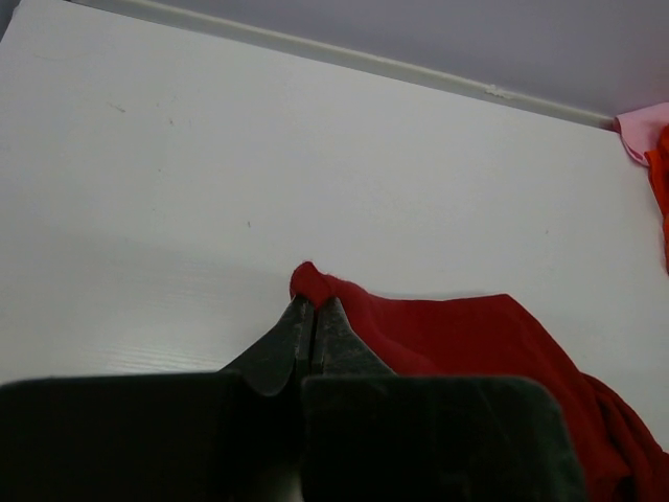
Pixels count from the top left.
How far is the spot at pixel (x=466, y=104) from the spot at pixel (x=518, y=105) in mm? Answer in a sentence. The direct distance between the spot at pixel (x=466, y=104) and the spot at pixel (x=518, y=105) works out to 97 mm.
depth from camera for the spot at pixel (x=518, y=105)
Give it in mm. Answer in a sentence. In this image, the depth of the spot at pixel (x=518, y=105) is roughly 594 mm.
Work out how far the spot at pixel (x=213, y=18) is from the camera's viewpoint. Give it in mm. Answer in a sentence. The camera is separated from the spot at pixel (x=213, y=18) by 512 mm.
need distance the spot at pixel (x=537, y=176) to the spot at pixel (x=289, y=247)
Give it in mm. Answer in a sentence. The real-world distance between the spot at pixel (x=537, y=176) and the spot at pixel (x=289, y=247) is approximately 352 mm.
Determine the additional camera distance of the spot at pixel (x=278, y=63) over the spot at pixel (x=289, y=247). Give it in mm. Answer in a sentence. Depth-wise, the spot at pixel (x=278, y=63) exceeds the spot at pixel (x=289, y=247) by 84 mm.
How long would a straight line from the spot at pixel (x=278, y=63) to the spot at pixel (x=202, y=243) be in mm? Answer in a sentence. Measured in 3D, the distance from the spot at pixel (x=278, y=63) to the spot at pixel (x=202, y=243) is 256 mm.
